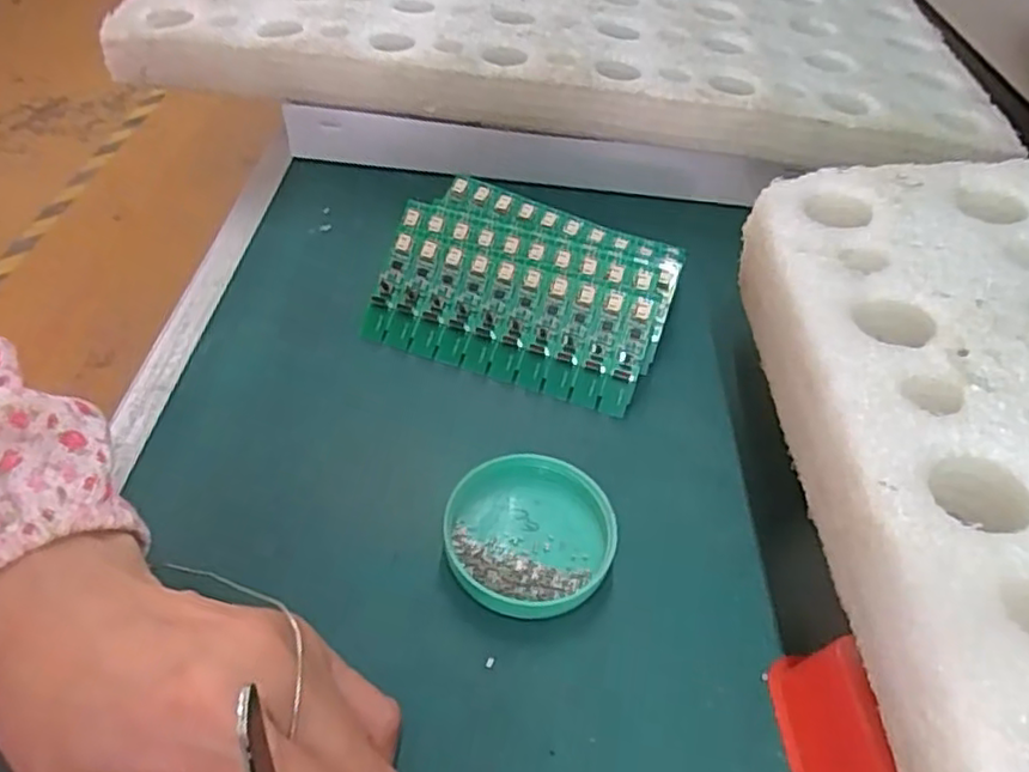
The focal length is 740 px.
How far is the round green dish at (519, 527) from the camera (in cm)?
29.3
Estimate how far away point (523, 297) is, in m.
0.365
